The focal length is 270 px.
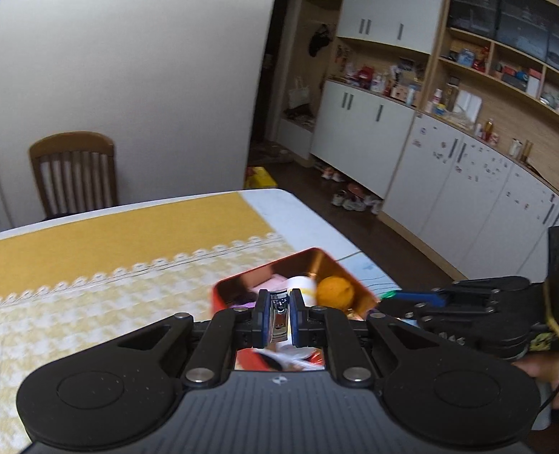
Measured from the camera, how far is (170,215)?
50.1 centimetres

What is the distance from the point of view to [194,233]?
47.2cm

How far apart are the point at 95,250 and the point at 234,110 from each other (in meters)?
1.037

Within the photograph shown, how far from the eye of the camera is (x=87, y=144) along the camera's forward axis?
2.565ft

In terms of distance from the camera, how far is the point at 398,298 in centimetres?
21.9

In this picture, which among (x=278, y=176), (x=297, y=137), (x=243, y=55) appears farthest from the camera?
(x=297, y=137)

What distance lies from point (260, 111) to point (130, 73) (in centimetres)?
233.7

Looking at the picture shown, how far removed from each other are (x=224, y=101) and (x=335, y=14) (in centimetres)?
225.0

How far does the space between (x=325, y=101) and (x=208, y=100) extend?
160.8cm

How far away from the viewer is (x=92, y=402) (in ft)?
0.133

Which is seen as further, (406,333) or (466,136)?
(466,136)

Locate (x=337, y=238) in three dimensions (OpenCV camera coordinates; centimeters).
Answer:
(12.0, 2.4, 54.9)

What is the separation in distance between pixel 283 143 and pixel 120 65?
2.411 meters

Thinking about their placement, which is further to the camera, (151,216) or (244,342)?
(151,216)

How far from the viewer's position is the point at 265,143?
3.101m

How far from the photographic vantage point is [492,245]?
1393 millimetres

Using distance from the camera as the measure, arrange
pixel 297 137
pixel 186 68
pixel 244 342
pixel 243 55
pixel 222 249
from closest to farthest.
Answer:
pixel 244 342, pixel 222 249, pixel 186 68, pixel 243 55, pixel 297 137

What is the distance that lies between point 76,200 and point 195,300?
3.158 feet

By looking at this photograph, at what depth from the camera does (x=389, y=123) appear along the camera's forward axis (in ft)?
6.191

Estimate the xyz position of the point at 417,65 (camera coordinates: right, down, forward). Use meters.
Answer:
(1.207, -1.416, 1.804)

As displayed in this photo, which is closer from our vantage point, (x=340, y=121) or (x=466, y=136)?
(x=466, y=136)

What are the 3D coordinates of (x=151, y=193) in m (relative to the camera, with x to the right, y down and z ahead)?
(-0.629, -0.165, 1.203)

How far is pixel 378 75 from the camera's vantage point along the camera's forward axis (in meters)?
2.141
